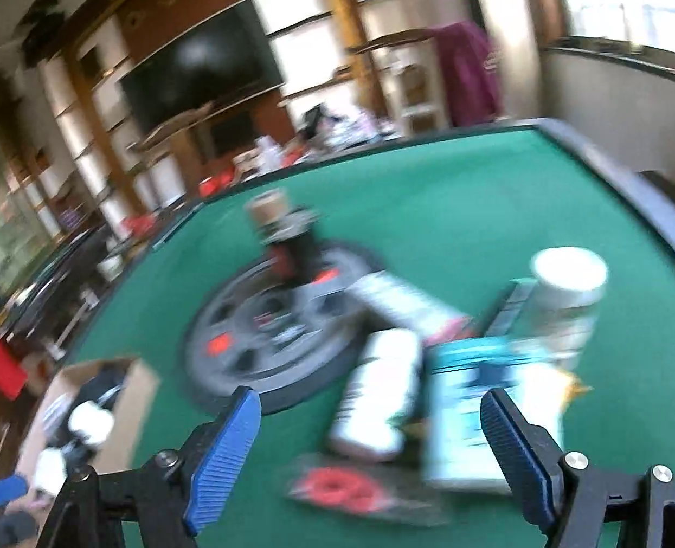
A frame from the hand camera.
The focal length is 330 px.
[request] how far the white-capped can near 570,300 from the teal box near 464,414
Give it in cm.
[reply] Approx. 7.4 cm.
[request] What depth would a depth sensor at the camera report for the white-capped can near 570,300? Give it in cm.
[reply] Approx. 13.0 cm.
[request] From the viewpoint of this shot, is point 616,249 under 40 cm away?
[reply] Yes.
[request] Tell me the distance from the viewpoint to point 559,236. Give it in cm.
[reply] Approx. 26.3 cm.
[request] How far back from the lens is point 429,508? Give it in cm.
[reply] Approx. 13.1 cm.
[request] Is the teal box near 464,414 out past 20 cm from the camera?
[reply] No.
[request] Can you tell me whether point 492,199 or point 180,382 is closer to the camera?
[reply] Point 180,382.
